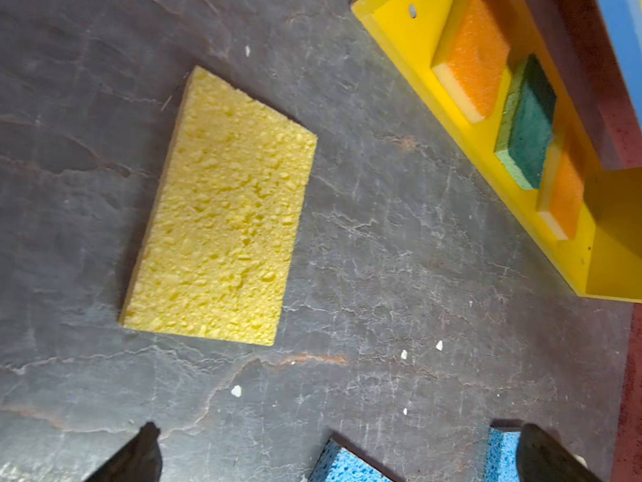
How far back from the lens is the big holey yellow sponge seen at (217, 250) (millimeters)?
181mm

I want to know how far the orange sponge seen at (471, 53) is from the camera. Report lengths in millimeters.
296mm

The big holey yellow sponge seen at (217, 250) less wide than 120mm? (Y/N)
Y

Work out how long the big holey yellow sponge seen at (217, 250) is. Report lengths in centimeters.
11.8cm

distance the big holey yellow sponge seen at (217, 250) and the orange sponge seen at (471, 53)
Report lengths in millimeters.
255mm

